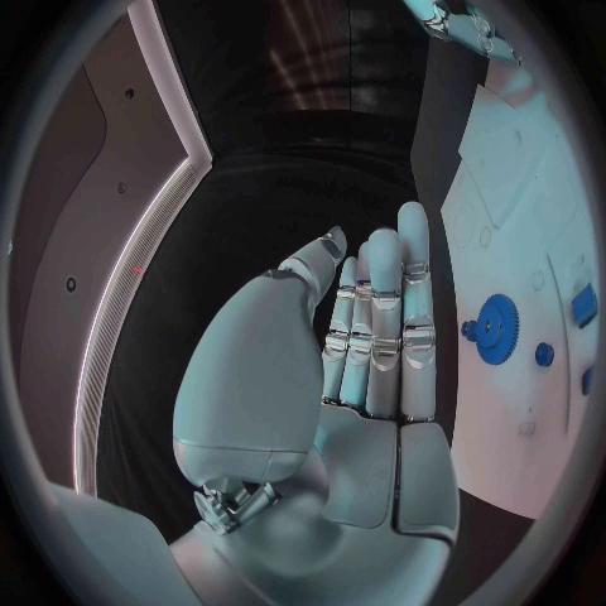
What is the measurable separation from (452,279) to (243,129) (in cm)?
149.3

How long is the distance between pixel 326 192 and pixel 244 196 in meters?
0.513

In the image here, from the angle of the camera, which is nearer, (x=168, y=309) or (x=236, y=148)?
(x=168, y=309)

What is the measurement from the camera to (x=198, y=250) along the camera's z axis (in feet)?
2.958

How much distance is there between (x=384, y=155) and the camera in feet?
2.843

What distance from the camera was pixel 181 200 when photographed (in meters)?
1.132

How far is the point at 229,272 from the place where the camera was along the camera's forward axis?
2.635 feet

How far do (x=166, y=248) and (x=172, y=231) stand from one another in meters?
0.123

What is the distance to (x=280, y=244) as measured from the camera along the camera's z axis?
78.9 centimetres

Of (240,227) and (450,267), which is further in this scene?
(240,227)

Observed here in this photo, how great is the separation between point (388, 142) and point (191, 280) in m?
1.324

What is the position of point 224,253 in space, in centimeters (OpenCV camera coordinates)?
(-43.6, -21.8, 84.8)

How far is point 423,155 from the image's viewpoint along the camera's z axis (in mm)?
358

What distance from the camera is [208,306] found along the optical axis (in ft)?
2.518

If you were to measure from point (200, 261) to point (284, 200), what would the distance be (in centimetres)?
55.5

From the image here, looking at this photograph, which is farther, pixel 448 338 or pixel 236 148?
pixel 236 148

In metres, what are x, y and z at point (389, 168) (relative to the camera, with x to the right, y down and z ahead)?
(0.498, -0.646, 0.837)

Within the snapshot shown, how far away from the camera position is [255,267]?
77.9 cm

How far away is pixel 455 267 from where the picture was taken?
212mm

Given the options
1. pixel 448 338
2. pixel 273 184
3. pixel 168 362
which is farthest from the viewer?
pixel 273 184

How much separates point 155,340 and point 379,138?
5.354 ft

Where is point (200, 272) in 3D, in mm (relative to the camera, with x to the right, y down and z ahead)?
(-585, -141, 846)

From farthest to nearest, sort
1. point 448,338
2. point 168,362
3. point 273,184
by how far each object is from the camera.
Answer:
point 273,184 > point 168,362 > point 448,338
